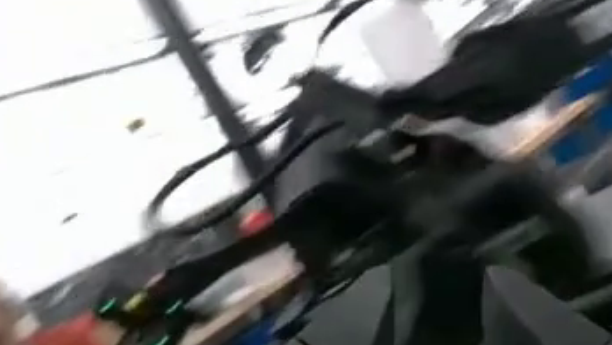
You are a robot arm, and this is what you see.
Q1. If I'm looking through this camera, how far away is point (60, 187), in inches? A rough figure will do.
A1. 102 inches

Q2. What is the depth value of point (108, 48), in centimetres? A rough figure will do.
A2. 268 centimetres

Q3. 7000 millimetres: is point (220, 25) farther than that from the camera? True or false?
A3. false

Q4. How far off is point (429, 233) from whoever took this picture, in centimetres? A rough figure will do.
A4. 25 centimetres

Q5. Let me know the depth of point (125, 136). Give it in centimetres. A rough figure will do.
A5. 269 centimetres

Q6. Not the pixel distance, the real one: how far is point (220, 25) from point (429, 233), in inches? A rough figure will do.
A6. 110 inches

